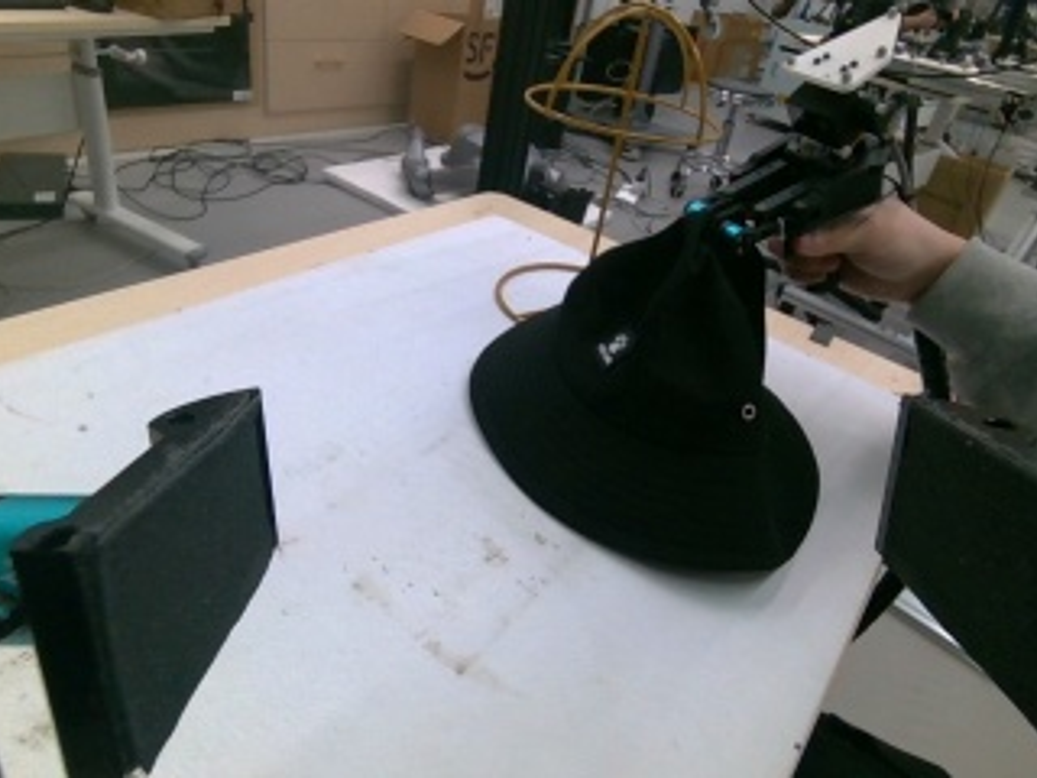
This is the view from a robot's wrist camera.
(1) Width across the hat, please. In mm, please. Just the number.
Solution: 173
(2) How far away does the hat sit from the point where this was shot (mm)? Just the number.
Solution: 478
